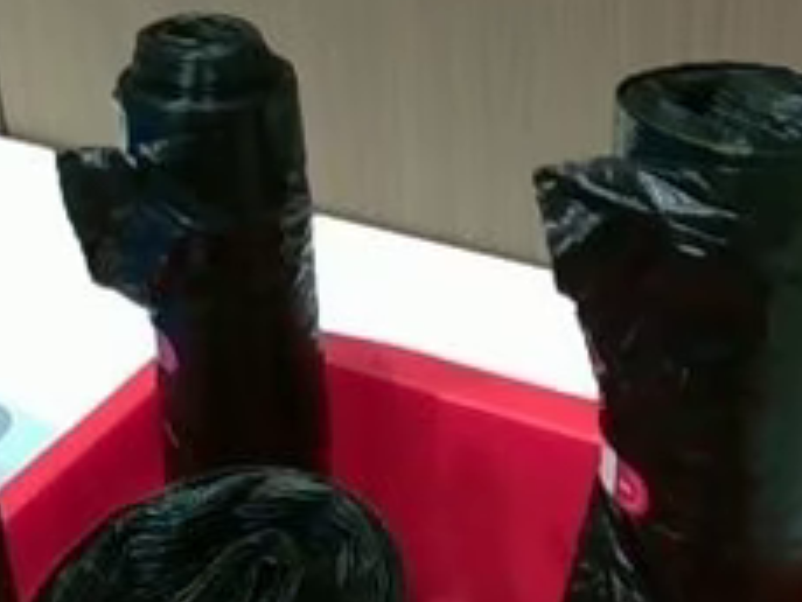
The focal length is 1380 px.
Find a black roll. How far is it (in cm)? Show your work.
Pixel: (194, 218)
Endpoints: (87, 254), (310, 238)
Size in the image = √((310 - 87)² + (254 - 238)²) = 224 px
Physical size ≈ 5.1 cm
Depth = focal length × physical size / size in the image = 1380 × 5.1 / 224 = 31.4 cm
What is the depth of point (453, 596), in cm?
36.5
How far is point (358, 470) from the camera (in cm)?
36.3
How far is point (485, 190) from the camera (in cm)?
51.6
